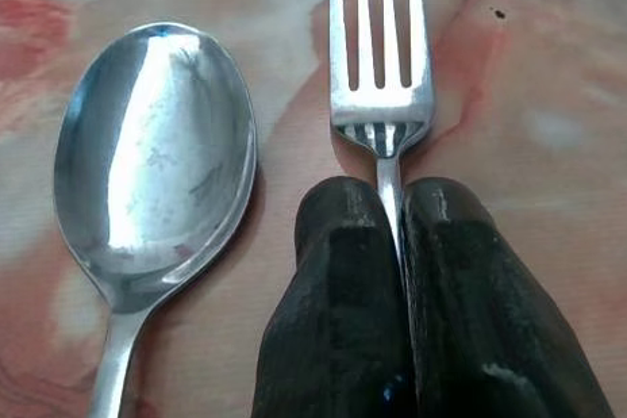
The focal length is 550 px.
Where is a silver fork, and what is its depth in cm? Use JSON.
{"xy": [387, 118], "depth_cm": 12.7}
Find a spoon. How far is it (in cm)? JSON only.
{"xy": [154, 156], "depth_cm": 10.8}
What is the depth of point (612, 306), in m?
0.101
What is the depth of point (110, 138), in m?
0.110
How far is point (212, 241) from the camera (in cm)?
10.3
